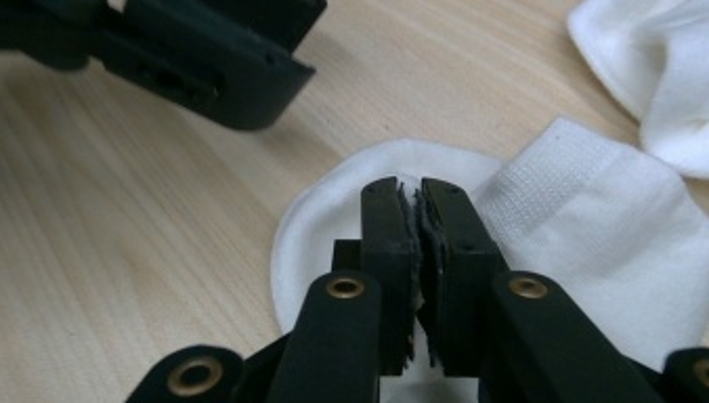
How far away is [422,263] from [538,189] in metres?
0.042

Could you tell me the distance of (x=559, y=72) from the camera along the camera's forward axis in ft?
0.486

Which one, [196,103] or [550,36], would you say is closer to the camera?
[196,103]

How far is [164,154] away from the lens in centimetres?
15.1

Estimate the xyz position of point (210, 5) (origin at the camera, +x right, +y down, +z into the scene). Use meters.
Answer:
(-0.037, -0.050, 0.115)

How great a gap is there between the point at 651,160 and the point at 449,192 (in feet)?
0.168

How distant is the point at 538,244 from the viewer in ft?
0.339

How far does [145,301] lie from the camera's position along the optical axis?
129 millimetres

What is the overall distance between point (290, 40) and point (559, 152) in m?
0.074

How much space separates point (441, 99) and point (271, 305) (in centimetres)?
8.3

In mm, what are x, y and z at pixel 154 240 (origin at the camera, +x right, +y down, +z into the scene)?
(-59, 11, 137)

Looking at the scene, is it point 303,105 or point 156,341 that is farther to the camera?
point 303,105

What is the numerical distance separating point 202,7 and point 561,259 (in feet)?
0.313

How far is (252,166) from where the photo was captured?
0.145 meters

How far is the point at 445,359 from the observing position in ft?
0.248

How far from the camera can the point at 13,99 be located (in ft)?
0.556

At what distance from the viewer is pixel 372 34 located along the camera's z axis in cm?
16.5

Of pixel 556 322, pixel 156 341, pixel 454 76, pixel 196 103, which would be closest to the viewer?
pixel 556 322

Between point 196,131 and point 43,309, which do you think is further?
point 196,131

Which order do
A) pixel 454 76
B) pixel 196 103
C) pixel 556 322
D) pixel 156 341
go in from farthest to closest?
pixel 454 76
pixel 156 341
pixel 196 103
pixel 556 322

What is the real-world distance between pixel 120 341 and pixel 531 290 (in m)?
0.109

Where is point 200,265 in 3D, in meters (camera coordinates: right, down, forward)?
(-0.044, 0.018, 0.132)

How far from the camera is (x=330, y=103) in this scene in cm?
15.3
